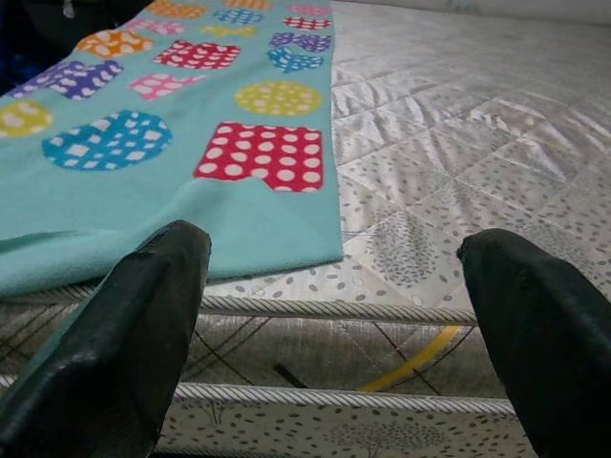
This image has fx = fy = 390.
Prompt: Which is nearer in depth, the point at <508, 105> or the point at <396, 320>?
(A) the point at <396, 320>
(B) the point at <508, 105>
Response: A

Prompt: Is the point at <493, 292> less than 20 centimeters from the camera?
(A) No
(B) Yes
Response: B

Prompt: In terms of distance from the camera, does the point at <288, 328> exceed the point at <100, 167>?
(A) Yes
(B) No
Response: B

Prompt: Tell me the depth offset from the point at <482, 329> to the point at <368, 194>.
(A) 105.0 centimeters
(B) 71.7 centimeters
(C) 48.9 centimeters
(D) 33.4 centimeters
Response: D

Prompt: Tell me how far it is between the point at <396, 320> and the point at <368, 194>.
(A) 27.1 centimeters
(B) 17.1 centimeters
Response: B

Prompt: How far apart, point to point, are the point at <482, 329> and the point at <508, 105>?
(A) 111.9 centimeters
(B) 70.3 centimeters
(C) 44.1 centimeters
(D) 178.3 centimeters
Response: B

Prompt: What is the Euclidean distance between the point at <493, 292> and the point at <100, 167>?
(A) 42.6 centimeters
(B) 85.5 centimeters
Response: A

